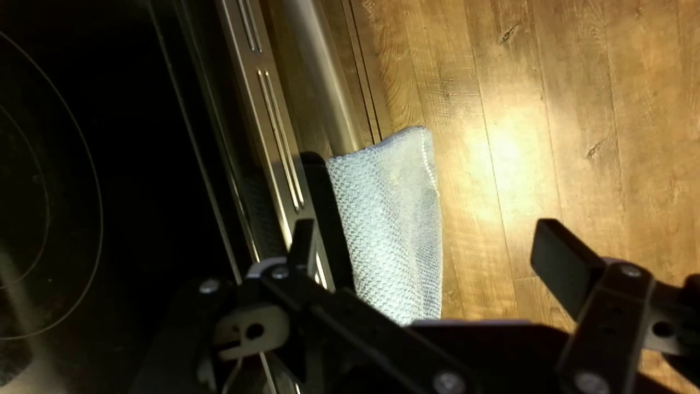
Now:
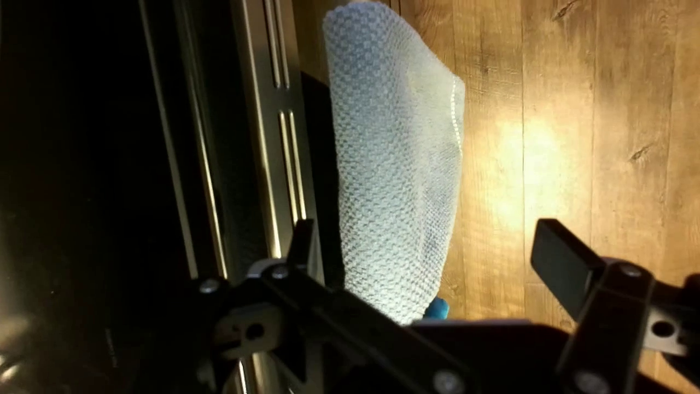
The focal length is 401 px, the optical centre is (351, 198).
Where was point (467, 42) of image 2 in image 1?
[426, 72]
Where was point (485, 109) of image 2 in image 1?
[452, 129]
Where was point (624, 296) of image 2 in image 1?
on the gripper
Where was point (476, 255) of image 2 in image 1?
[465, 261]
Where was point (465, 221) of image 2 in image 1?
[450, 231]
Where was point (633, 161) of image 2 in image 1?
[589, 157]
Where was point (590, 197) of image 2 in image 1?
[558, 194]
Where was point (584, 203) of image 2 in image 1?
[553, 201]
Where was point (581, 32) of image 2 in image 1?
[525, 51]
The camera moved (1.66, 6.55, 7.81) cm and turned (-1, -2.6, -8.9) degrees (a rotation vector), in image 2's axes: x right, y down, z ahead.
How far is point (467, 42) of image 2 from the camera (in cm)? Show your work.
In image 1: (426, 72)
Lens distortion: small
With the camera's turn undone = (426, 72) rotated by (1, 2.6, 8.9) degrees = (465, 78)
Shift in y = 78 - 42 = 36 px
Pixels from centre = 78 - 198 = -120 px
Depth = (focal length * move down - pixels from centre * move ahead) / shift = (401 * 6.55 - (-120) * 7.81) / 36 = (2626.55 - (-937.2)) / 36 = 3563.75 / 36 = 99.0 cm
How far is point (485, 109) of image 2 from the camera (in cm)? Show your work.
In image 1: (452, 129)
Lens distortion: small
With the camera's turn undone = (452, 129) rotated by (1, 2.6, 8.9) degrees = (482, 139)
Shift in y = 139 - 109 = 30 px
Pixels from centre = 139 - 198 = -59 px
Depth = (focal length * move down - pixels from centre * move ahead) / shift = (401 * 6.55 - (-59) * 7.81) / 30 = (2626.55 - (-460.79)) / 30 = 3087.34 / 30 = 102.9 cm
